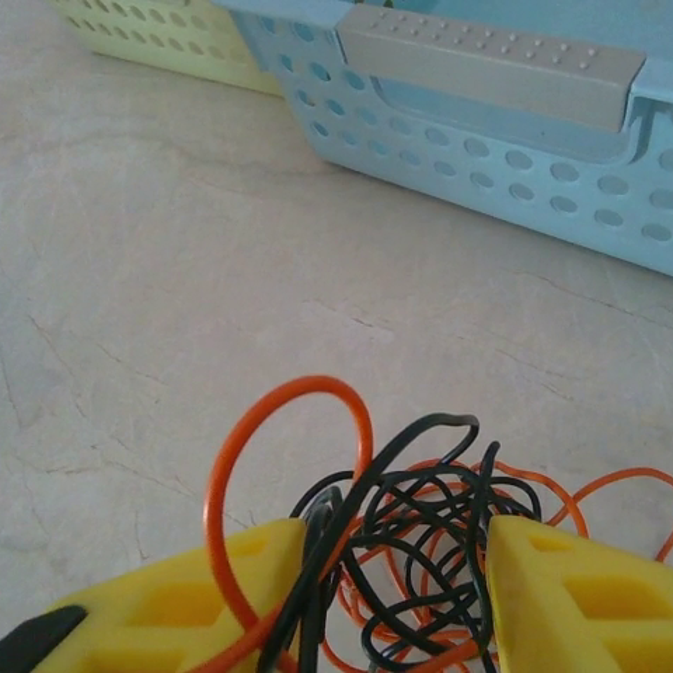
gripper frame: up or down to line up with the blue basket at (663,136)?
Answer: Up.
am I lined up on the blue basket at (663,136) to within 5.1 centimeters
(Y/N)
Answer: N
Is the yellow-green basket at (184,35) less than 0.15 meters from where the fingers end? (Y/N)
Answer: N
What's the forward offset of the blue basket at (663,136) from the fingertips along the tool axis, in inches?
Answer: 2.8 inches forward.
